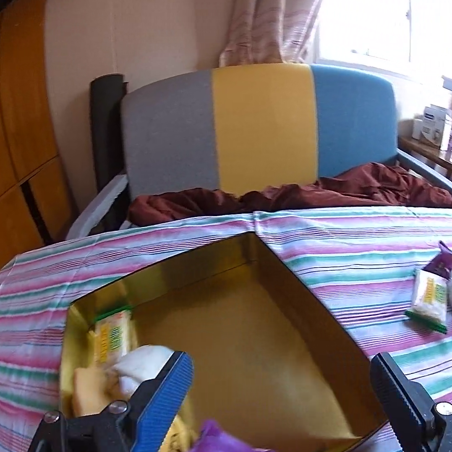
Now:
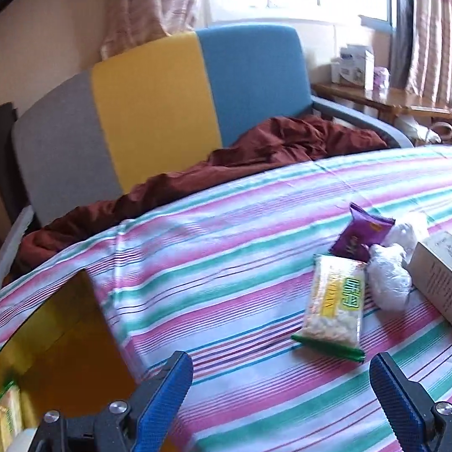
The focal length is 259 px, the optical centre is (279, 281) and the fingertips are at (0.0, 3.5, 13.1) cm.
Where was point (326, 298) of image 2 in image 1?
[426, 293]
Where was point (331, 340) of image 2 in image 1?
[429, 317]
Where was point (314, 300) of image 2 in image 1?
[419, 292]
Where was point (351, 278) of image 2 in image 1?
[440, 285]
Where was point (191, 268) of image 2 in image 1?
[328, 258]
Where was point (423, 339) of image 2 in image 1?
out of view
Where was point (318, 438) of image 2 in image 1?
[420, 375]
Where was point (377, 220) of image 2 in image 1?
out of view
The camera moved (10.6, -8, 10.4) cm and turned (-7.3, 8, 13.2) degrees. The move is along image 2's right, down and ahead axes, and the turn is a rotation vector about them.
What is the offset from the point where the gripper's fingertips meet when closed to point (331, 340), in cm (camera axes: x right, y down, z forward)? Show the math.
In image 1: (429, 317)
Lens distortion: noticeable, but triangulation still works here
Without the rotation = (429, 317) rotated by (7.3, -8, -13.2) degrees = (384, 254)
Parallax in y = 254 - 340 = -86 px
Pixels from centre = 254 - 281 = -27 px
Depth = (focal length · move down - pixels from centre · move ahead) / parallax = (259 · (-8) - (-27) · 10.4) / (-86) = (-2072 - (-280.8)) / (-86) = -1791.2 / (-86) = 20.8 cm
Right of the camera ≈ 4.3 cm
Down from the camera ≈ 4.9 cm
From the fingertips = (right, down, depth) - fingertips = (4.3, 4.9, 20.8) - (0.0, 3.5, 13.1) = (4.3, 1.4, 7.7) cm
If I closed now, would that point be between the fingertips? no
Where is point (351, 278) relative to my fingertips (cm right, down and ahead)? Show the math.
In image 1: (440, 285)
Lens distortion: too large to triangulate
Depth by eye ≈ 23.7 cm
Right of the camera ≈ 6.8 cm
Down from the camera ≈ -0.2 cm
From the fingertips = (right, down, depth) - fingertips = (6.8, -0.2, 23.7) - (0.0, 3.5, 13.1) = (6.8, -3.7, 10.6) cm
If I closed now, would that point be between the fingertips? no
